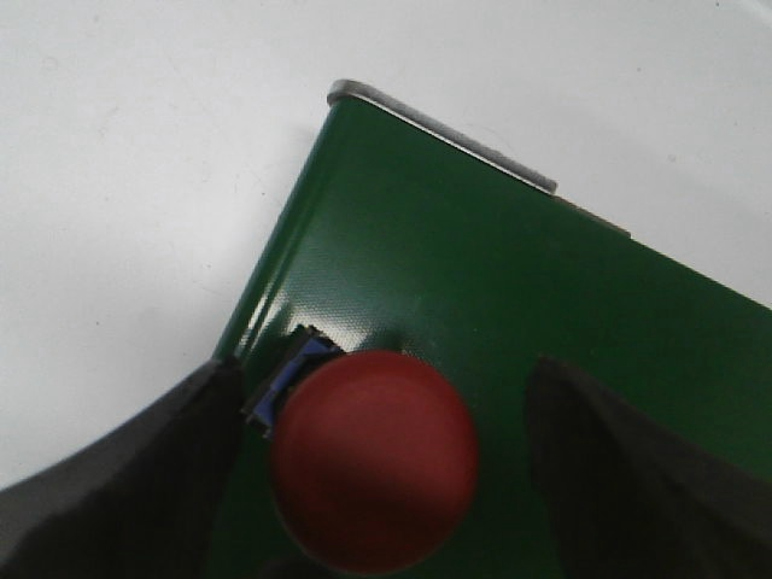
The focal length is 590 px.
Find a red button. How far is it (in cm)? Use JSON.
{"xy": [374, 449], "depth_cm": 11.5}
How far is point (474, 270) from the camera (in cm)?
19.6
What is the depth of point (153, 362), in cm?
23.6
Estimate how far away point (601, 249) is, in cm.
20.7
